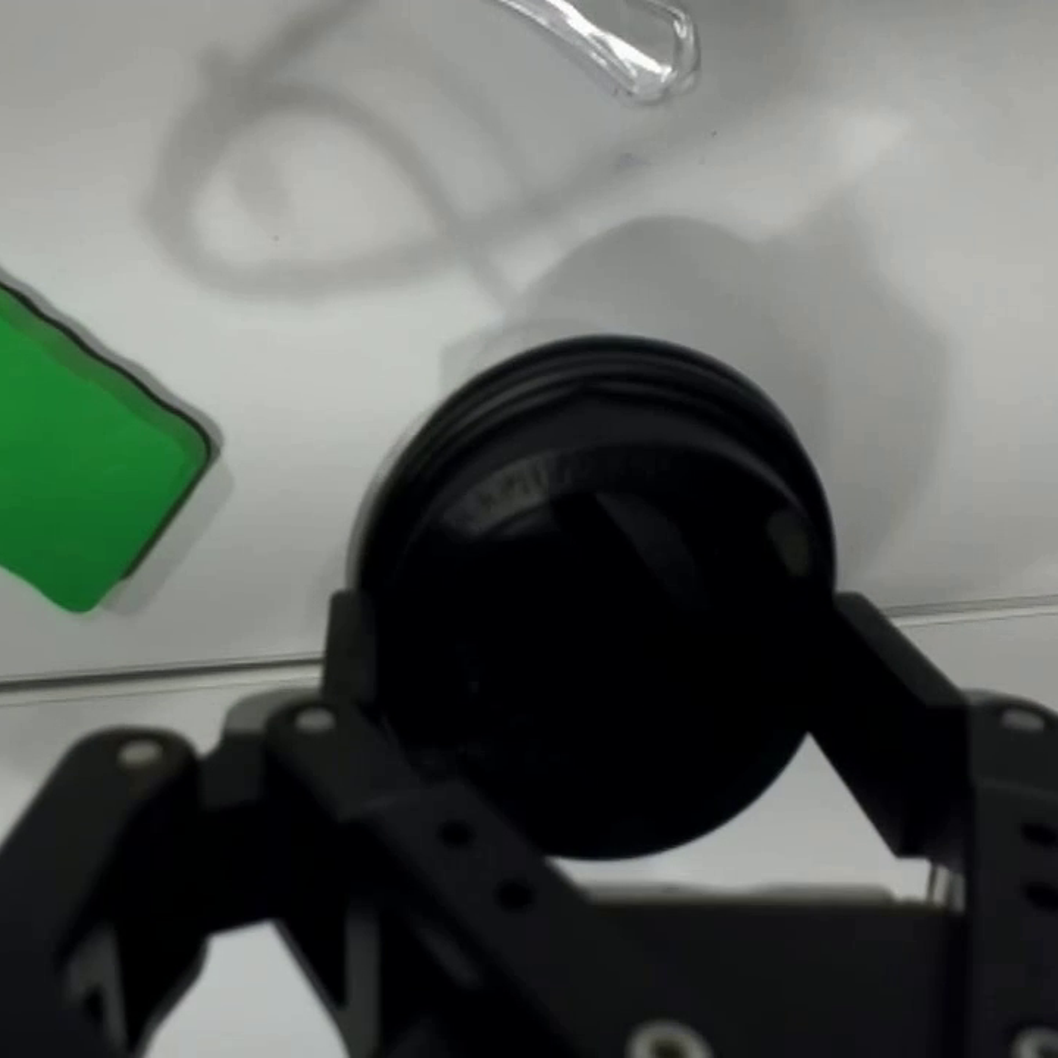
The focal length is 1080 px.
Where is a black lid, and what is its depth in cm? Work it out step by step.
Location: (597, 545)
Opposite edges: (404, 452), (800, 717)
Span in the image = √((800 - 404)² + (717 - 452)²) = 476 px
True span ≈ 7.3 cm
Distance = focal length × true span / span in the image = 1080 × 7.3 / 476 = 16.6 cm
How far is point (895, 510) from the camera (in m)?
0.27
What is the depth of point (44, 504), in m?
0.26
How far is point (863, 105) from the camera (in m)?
0.23
